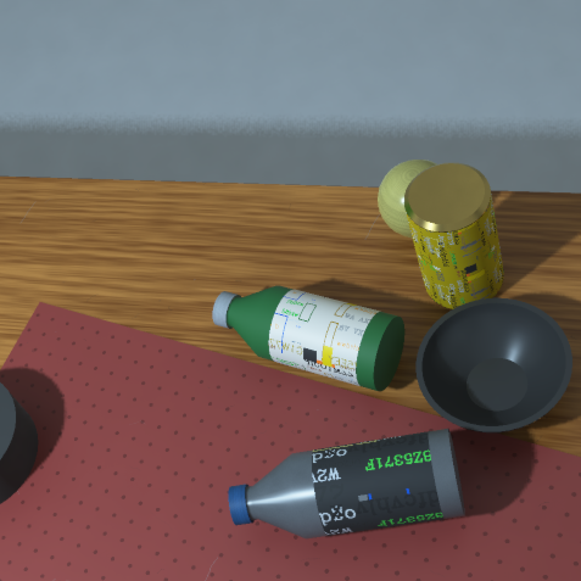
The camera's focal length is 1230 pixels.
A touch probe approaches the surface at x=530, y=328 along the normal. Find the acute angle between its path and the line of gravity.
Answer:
51 deg
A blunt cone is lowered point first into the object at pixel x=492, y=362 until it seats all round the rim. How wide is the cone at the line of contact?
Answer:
108 mm
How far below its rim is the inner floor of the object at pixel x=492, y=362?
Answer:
35 mm
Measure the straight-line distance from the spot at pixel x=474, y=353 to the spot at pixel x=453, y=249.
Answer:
97 mm
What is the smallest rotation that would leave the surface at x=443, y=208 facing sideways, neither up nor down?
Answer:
90 deg
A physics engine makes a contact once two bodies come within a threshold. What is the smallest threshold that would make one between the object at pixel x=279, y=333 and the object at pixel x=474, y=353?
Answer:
22 mm
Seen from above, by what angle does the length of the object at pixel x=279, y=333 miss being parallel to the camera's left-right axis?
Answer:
24 deg
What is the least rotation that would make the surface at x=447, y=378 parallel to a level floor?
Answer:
43 deg
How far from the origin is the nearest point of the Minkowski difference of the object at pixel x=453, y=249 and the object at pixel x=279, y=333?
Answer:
40 mm
